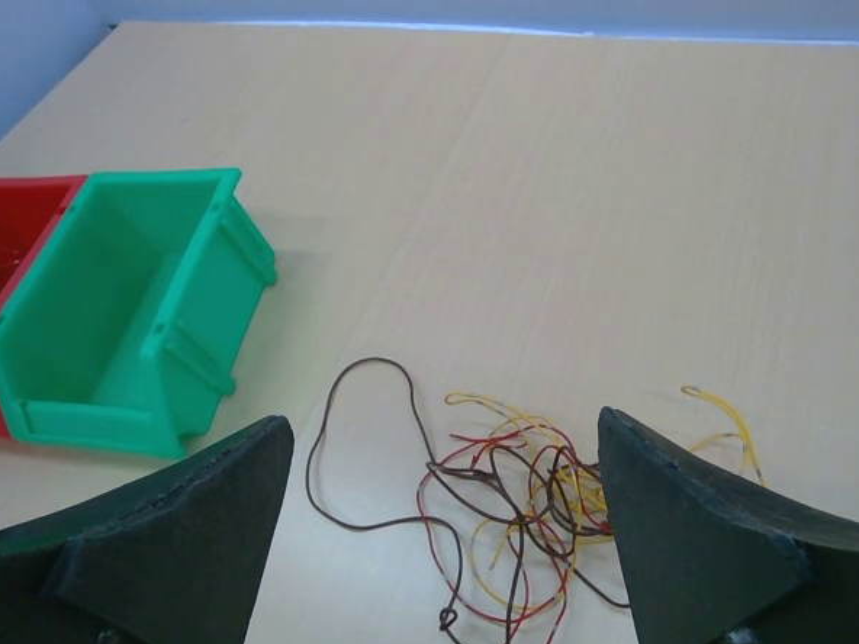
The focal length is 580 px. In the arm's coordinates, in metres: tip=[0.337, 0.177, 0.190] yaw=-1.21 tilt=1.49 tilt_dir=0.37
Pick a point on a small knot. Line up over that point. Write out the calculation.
Small knot: pixel (449, 615)
Spot straight below the gripper: (520, 580)
Gap right in the picture: about -0.037 m
Gap up in the picture: about -0.015 m
Picture right, in the arm's axes = (cos(yaw), sin(yaw)) = (cos(-1.21), sin(-1.21)) = (0.353, -0.936)
Picture up, in the arm's axes = (-sin(yaw), cos(yaw)) = (0.936, 0.353)
Move = gap right * picture right + gap up * picture up = -0.037 * (0.353, -0.936) + (-0.015) * (0.936, 0.353) = (-0.027, 0.029) m
Target = tip + move = (0.337, 0.177) + (-0.027, 0.029) = (0.310, 0.206) m
Distance to move = sqrt((-0.027)^2 + 0.029^2) = 0.040 m
Lined up to begin with (within 0.02 m)? 0.040 >= 0.02, so no
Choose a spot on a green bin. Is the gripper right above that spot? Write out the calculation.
Green bin: pixel (122, 327)
Spot straight below the gripper: (520, 580)
Gap right in the picture: about -0.278 m
Gap up in the picture: about 0.187 m
Picture right, in the arm's axes = (cos(yaw), sin(yaw)) = (cos(-1.21), sin(-1.21)) = (0.353, -0.936)
Picture up, in the arm's axes = (-sin(yaw), cos(yaw)) = (0.936, 0.353)
Move = gap right * picture right + gap up * picture up = -0.278 * (0.353, -0.936) + 0.187 * (0.936, 0.353) = (0.077, 0.326) m
Target = tip + move = (0.337, 0.177) + (0.077, 0.326) = (0.414, 0.503) m
Distance to move = sqrt(0.077^2 + 0.326^2) = 0.335 m
Lined up (within 0.02 m)? 0.335 >= 0.02, so no
